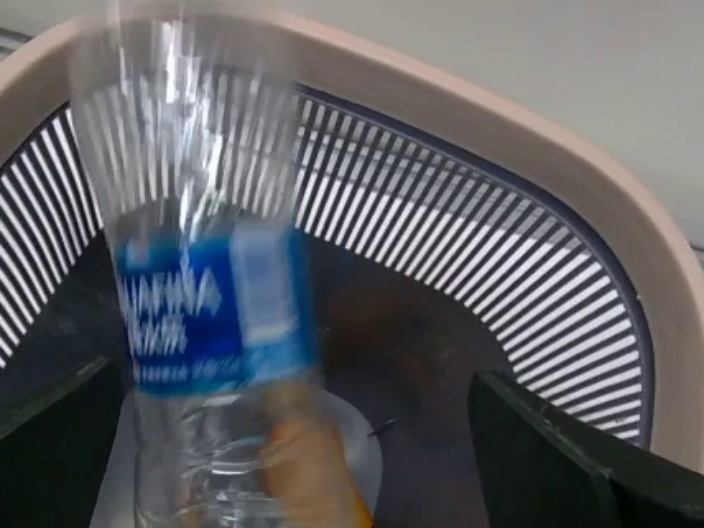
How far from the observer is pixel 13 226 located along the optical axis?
0.24 meters

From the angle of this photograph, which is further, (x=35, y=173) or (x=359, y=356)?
(x=359, y=356)

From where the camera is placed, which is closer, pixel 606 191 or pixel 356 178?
pixel 606 191

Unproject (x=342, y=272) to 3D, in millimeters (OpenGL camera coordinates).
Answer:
(-5, -4, -329)

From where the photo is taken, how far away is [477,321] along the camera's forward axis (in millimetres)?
314

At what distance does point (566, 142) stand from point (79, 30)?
0.17 metres

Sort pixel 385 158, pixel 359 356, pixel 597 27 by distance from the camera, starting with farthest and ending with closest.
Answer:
pixel 597 27 > pixel 359 356 > pixel 385 158

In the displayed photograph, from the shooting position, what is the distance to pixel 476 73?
1.681 ft

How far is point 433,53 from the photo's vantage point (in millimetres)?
504

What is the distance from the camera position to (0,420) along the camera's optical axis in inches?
3.90

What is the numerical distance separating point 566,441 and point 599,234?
0.17 meters

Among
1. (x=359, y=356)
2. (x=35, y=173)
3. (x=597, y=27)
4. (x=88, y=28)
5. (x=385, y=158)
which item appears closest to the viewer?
(x=88, y=28)

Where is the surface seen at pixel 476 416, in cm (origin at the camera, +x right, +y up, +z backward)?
(2.7, -3.4, -14.3)

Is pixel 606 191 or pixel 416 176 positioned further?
pixel 416 176

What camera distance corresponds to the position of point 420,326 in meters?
0.34

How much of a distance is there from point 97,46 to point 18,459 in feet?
0.54

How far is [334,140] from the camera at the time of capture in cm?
26.3

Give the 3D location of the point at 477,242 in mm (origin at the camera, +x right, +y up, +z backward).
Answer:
(54, 9, -285)

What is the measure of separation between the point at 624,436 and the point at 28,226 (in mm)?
234

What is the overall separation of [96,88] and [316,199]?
0.10 m

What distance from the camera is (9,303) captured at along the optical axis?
0.25 meters

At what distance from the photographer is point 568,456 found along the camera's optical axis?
0.09 metres

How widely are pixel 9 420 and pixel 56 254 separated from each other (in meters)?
0.18
